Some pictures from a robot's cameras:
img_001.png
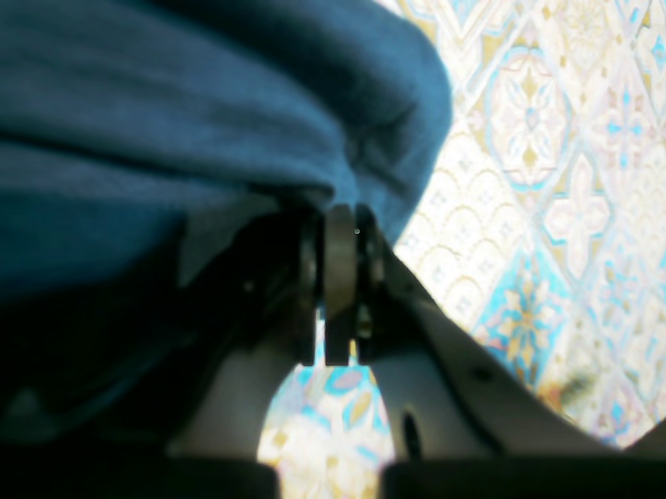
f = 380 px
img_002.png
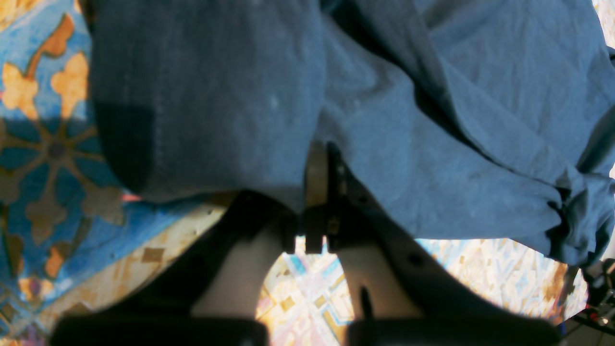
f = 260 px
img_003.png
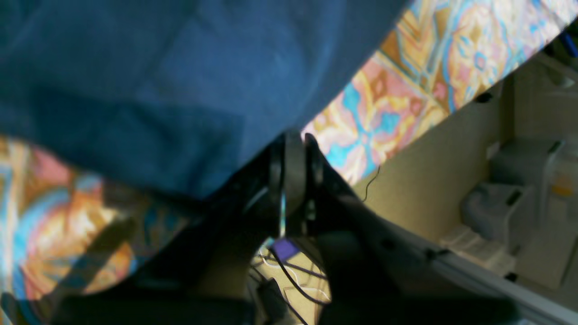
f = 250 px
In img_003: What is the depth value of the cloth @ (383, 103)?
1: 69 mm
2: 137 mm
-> 2
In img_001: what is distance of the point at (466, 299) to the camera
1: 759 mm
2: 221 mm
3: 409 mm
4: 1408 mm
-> 2
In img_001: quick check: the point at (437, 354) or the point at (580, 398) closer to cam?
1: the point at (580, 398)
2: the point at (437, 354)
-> 2
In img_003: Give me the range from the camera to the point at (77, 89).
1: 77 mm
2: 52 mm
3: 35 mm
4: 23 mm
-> 1
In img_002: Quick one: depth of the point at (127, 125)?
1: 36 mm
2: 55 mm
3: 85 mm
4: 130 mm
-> 3
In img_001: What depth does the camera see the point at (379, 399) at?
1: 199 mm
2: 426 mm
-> 1
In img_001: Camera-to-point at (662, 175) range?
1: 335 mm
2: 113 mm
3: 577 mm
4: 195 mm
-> 1
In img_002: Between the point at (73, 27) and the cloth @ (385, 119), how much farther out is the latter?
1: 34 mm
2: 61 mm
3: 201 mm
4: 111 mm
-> 2
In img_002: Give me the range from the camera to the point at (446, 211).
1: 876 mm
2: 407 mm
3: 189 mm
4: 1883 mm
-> 3
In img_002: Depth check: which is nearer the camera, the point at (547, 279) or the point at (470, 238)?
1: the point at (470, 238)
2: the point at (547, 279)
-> 1
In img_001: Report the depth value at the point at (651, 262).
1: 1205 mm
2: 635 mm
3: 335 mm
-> 3
